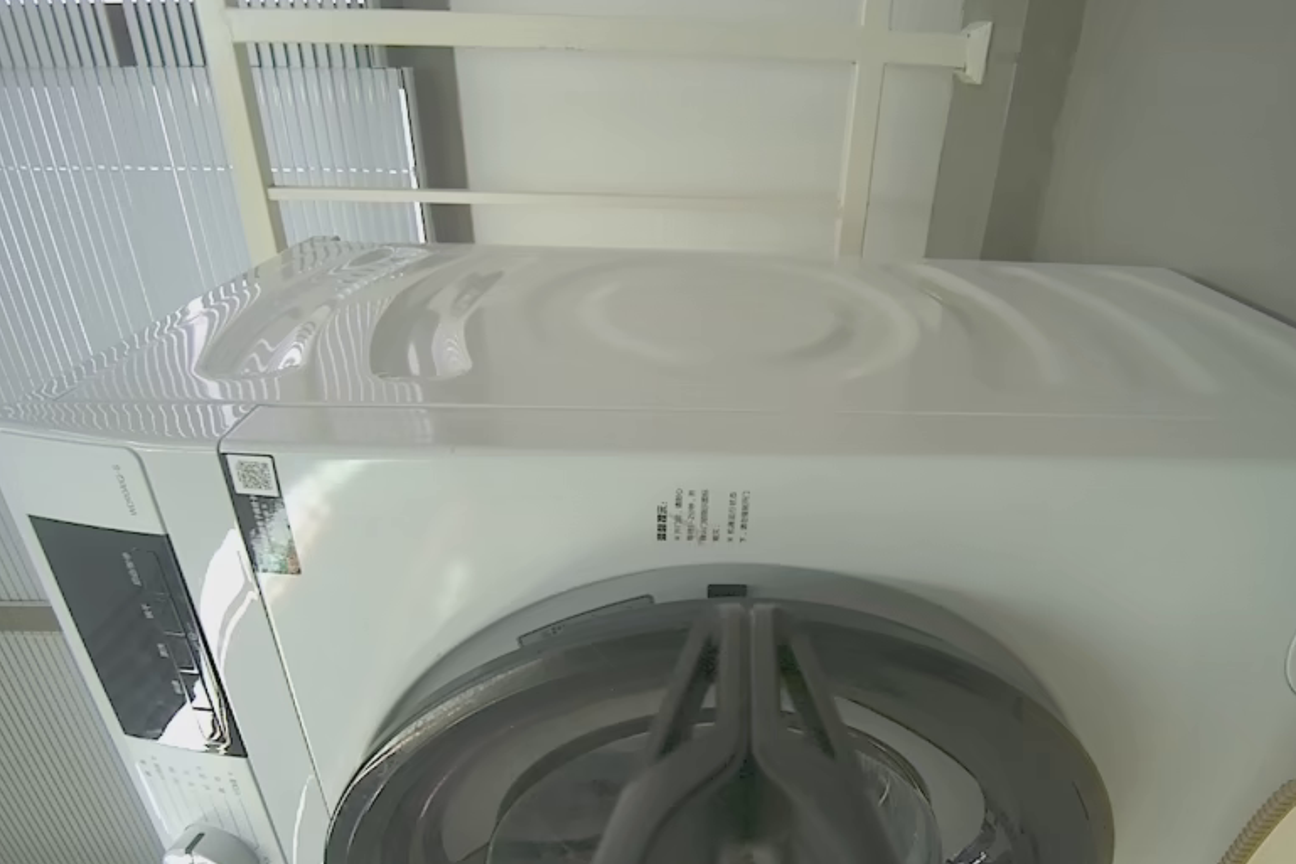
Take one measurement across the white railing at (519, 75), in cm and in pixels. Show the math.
Physical size ≈ 90.4 cm
Edges: (211, 75), (981, 75)
Size in the image = 981 − 211 = 770 px
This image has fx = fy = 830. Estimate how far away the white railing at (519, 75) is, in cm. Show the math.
Depth = focal length × physical size ÷ size in the image = 830 × 90.4 ÷ 770 = 97.4 cm
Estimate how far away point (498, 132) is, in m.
1.06
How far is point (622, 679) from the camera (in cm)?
40.4
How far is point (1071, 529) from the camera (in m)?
0.42
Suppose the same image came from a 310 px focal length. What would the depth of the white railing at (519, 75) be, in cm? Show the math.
Depth = focal length × physical size ÷ size in the image = 310 × 90.4 ÷ 770 = 36.4 cm
